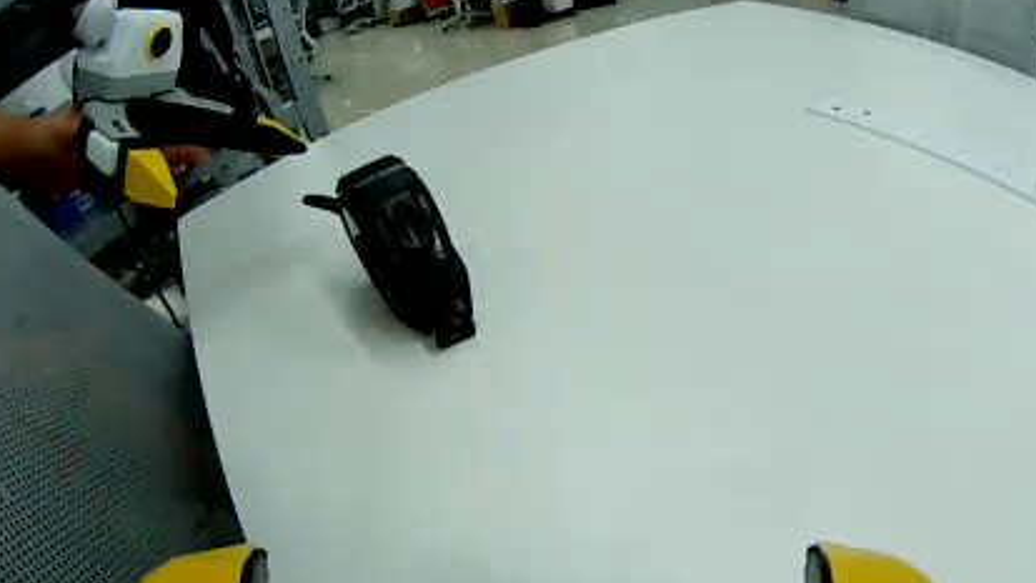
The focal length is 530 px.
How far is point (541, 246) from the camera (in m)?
0.342
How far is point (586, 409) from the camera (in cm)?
24.0
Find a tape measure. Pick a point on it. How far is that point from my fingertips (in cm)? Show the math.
Where the fingertips would meet: pixel (556, 547), depth ~ 12.5 cm
Tape measure: pixel (409, 251), depth ~ 26.9 cm
Ahead = object depth - fingertip depth = 26.9 - 12.5 = 14.4 cm
Right of the fingertips ~ -7.3 cm
Down from the fingertips ~ -9.0 cm
Total distance = sqrt(ahead**2 + right**2 + down**2) = sqrt(14.4**2 + (-7.3)**2 + (-9.0)**2) = 18.5 cm
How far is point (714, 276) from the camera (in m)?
0.295
